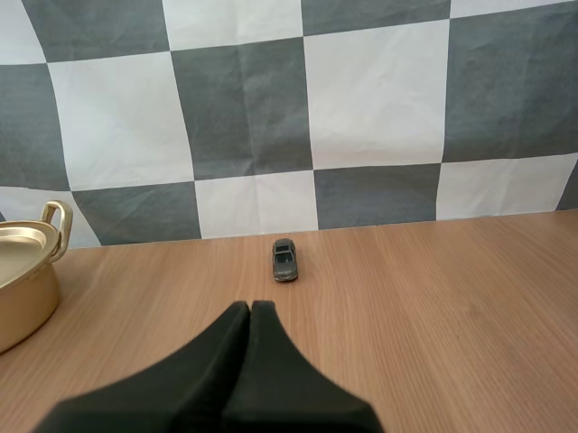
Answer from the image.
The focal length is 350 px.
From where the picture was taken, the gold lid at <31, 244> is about 0.36 m away.
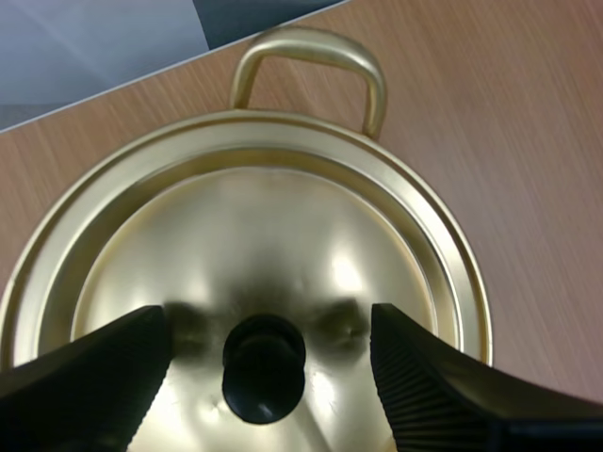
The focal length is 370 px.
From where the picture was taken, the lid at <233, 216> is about 0.14 m away.
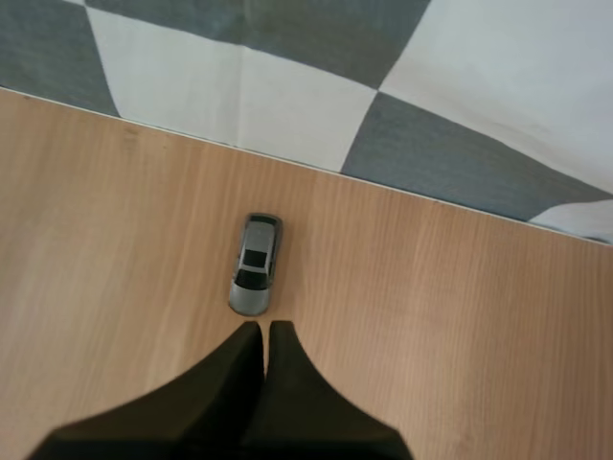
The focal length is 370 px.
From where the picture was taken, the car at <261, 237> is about 0.24 m away.
